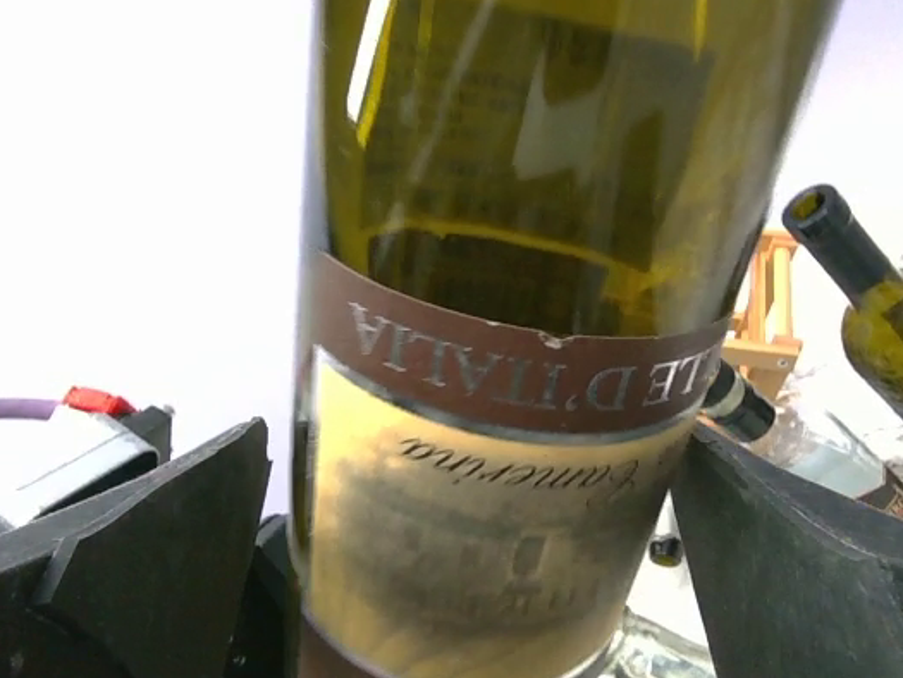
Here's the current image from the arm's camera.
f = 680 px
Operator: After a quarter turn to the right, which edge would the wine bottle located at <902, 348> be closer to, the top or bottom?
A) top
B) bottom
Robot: B) bottom
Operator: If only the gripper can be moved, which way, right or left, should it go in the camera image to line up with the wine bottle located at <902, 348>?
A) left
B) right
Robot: B) right
